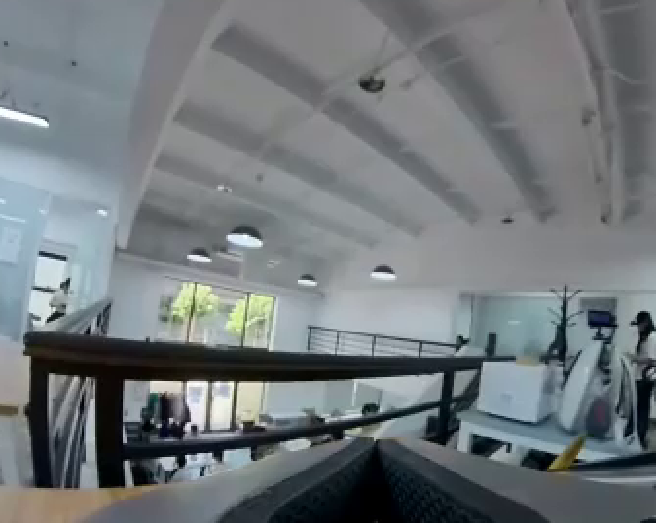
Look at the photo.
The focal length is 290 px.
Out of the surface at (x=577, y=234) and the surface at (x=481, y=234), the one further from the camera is the surface at (x=481, y=234).
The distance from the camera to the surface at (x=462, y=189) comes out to 4.7 metres.
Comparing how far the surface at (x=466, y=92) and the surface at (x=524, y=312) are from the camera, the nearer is the surface at (x=466, y=92).
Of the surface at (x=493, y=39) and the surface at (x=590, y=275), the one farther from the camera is the surface at (x=590, y=275).
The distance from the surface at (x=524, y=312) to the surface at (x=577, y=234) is 1.7 metres.
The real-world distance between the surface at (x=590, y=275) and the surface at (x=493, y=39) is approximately 3.9 metres.
